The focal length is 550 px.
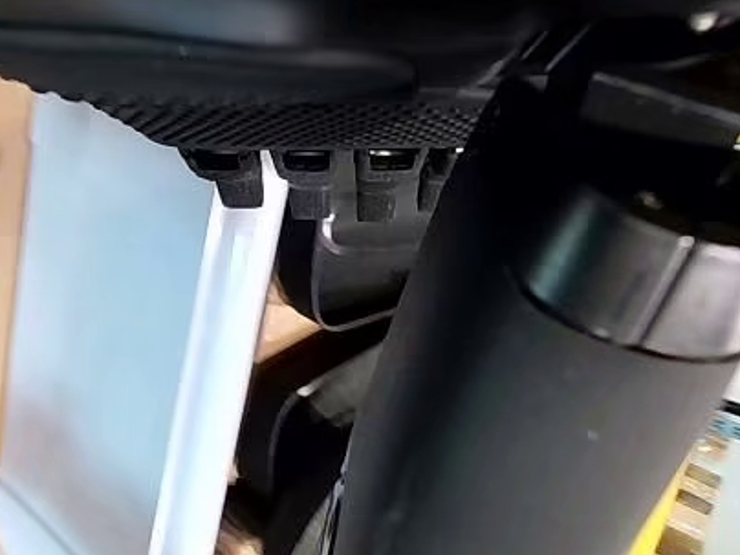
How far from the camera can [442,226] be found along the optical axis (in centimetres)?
7.4

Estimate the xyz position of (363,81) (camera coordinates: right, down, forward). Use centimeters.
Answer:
(-0.1, -2.2, 6.1)

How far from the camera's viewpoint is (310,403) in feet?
1.375

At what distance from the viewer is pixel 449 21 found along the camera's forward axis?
0.052 meters

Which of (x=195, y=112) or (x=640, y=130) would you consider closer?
(x=640, y=130)

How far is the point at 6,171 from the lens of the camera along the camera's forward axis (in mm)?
461

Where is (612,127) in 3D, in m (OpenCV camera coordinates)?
(0.027, -0.016, 0.062)

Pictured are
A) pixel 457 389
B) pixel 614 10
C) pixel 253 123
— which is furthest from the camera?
pixel 253 123

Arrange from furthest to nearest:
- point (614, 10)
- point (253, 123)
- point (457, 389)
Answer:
point (253, 123) → point (457, 389) → point (614, 10)

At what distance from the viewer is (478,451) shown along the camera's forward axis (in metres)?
0.075

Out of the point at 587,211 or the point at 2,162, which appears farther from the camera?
the point at 2,162

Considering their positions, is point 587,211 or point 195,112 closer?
point 587,211

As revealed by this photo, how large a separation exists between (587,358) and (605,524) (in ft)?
0.092

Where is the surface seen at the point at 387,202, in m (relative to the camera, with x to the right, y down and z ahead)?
(0.006, -0.023, 0.172)

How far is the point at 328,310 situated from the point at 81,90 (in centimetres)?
35.8

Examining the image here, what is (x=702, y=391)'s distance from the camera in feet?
0.223

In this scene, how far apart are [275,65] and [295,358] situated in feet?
1.283

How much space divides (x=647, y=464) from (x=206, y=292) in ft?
0.862

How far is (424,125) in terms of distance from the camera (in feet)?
0.301

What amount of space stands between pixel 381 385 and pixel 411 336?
1.2 cm

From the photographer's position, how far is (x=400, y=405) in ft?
0.268

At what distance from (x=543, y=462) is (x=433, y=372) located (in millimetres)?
18

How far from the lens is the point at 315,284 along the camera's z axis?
0.396 metres
